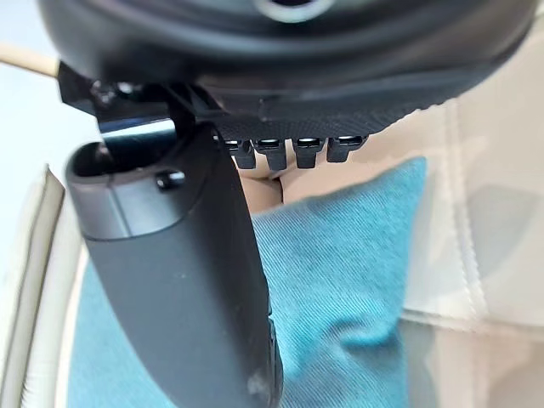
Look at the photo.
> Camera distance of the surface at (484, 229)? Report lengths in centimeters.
17.1 centimeters
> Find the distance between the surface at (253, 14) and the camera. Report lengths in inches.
1.5 inches
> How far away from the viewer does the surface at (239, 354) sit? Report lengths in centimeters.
6.8 centimeters
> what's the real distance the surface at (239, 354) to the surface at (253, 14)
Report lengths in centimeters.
7.5 centimeters
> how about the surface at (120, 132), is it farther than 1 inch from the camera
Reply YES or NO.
YES
